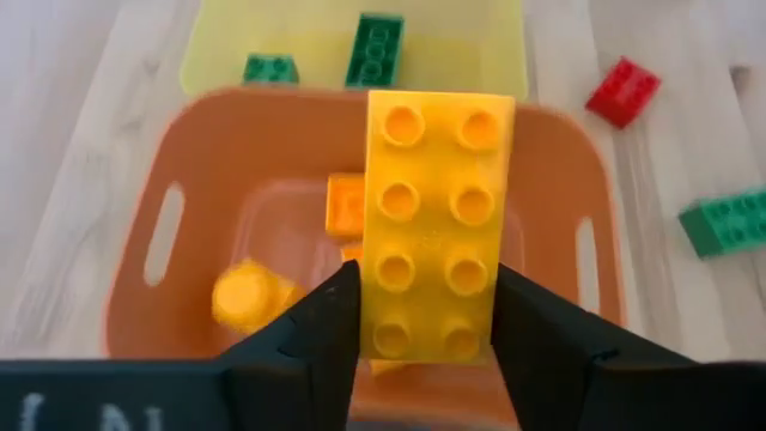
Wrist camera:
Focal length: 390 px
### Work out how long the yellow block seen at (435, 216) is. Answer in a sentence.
Judging from the image, the yellow block seen at (435, 216) is about 6.4cm long.

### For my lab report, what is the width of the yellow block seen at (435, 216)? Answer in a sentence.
The physical width of the yellow block seen at (435, 216) comes out to 3.2cm.

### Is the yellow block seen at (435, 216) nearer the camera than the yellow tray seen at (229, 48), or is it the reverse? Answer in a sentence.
Between the yellow block seen at (435, 216) and the yellow tray seen at (229, 48), the one closer to the camera is the yellow block.

